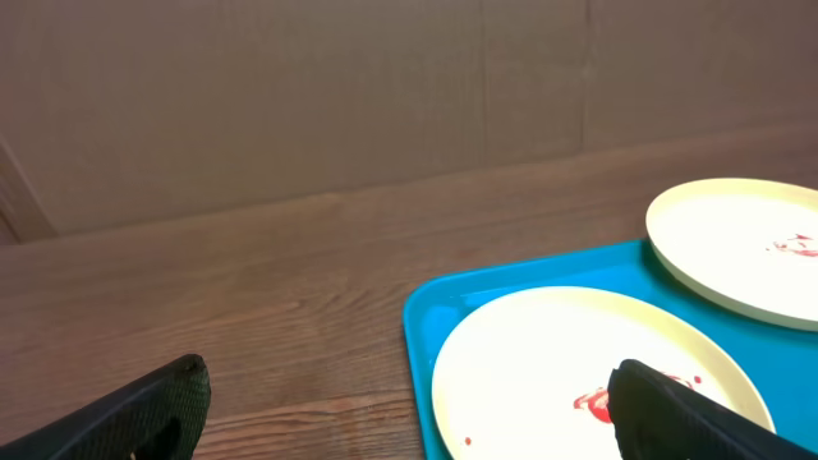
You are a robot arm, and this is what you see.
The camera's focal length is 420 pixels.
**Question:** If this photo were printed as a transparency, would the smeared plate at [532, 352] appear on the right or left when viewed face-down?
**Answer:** left

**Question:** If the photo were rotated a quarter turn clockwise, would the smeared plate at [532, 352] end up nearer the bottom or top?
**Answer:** bottom

